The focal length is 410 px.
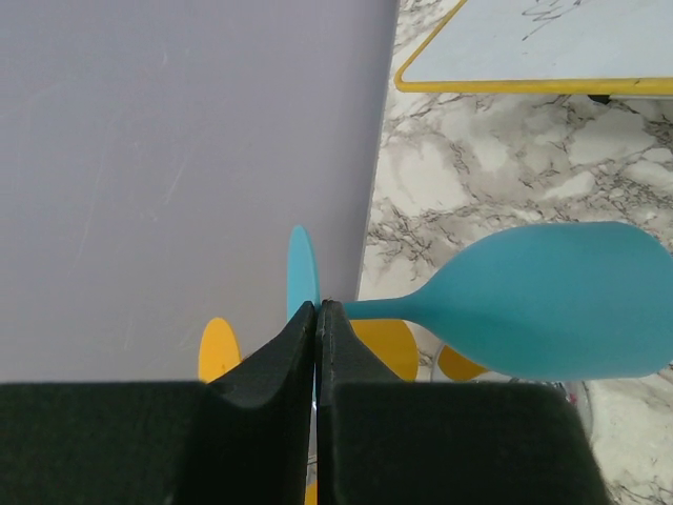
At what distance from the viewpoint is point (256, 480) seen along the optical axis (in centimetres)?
5.0

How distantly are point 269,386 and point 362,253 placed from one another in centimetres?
51.1

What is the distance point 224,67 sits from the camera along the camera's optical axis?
439 mm

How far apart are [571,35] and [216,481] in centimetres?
27.7

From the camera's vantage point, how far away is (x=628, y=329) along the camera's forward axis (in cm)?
17.2

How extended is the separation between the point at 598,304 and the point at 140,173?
0.402m

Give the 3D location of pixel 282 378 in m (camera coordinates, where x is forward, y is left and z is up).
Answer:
(0.079, 0.011, -0.023)

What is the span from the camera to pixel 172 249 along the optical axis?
439 mm

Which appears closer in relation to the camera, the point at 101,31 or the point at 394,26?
the point at 101,31

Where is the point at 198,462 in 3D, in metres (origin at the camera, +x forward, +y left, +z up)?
(0.031, 0.011, -0.015)

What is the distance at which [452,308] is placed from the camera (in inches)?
7.00

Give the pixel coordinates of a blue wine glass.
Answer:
[547,301]

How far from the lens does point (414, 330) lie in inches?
18.31

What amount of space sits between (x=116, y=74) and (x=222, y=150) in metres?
0.120

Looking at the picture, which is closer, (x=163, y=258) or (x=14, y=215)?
(x=14, y=215)

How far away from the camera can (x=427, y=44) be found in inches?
12.42

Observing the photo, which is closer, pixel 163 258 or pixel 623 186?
pixel 623 186

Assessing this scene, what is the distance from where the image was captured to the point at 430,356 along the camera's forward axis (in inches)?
17.59
